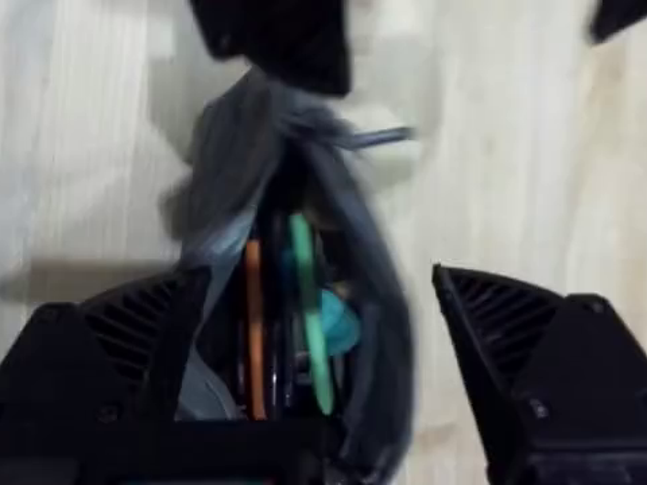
Q1. What's the camera depth reading for pixel (x=349, y=74)? [centimetres] Just the number.
A1. 18.5

Q2. What's the camera depth reading for pixel (x=12, y=411)? [centimetres] Just the number.
A2. 10.7

Q3. What's the camera depth reading for pixel (x=90, y=47)? [centimetres] Just the number.
A3. 26.7

Q4. What's the camera depth reading for pixel (x=525, y=388)? [centimetres] Just the number.
A4. 11.3

Q5. What's the camera depth reading for pixel (x=76, y=262)? [centimetres] Just the number.
A5. 26.7

